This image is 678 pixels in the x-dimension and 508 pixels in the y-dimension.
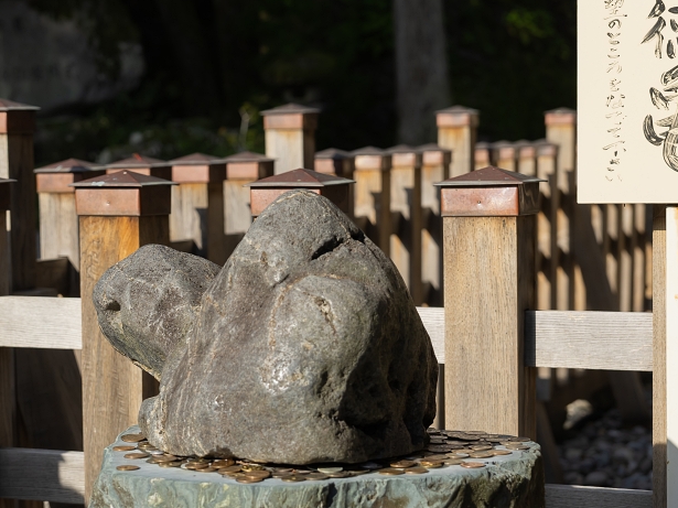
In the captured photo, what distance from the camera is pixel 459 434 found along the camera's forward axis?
97.2 inches

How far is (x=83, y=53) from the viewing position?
552 inches

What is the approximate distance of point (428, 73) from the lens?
44.0 feet

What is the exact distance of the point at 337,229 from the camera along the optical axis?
2203 mm

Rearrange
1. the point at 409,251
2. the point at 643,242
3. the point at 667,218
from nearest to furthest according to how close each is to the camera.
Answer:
1. the point at 667,218
2. the point at 409,251
3. the point at 643,242

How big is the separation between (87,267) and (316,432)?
0.91m

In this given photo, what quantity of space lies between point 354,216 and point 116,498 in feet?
7.25

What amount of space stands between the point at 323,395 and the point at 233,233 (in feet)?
6.15

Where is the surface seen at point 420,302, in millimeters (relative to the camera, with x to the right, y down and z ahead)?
(330, 196, 4904)

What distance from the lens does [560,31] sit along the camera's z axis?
16492 millimetres

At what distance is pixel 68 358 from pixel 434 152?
192 centimetres

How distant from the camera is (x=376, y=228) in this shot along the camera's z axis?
4.39 m

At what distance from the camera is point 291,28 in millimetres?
14883

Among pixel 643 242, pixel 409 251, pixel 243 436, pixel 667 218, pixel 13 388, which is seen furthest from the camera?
pixel 643 242

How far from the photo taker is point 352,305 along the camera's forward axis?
6.68 feet

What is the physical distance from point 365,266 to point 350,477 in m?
0.37

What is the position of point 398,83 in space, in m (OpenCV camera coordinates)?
(0.68, -1.96, 13.61)

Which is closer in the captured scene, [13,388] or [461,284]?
[461,284]

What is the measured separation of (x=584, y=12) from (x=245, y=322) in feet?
3.58

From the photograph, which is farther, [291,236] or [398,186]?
[398,186]

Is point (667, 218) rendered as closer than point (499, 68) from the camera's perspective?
Yes

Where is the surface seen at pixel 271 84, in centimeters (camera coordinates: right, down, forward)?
(-83, -210, 1465)

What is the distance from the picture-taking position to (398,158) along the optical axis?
4755 millimetres
